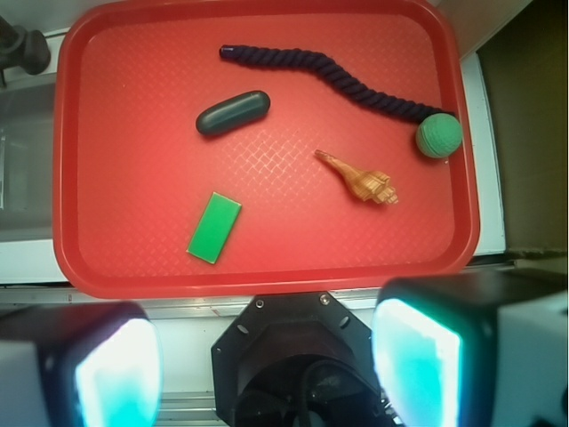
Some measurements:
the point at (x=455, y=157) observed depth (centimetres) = 28.1
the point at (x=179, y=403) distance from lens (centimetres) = 27.1
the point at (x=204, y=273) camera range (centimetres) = 27.8
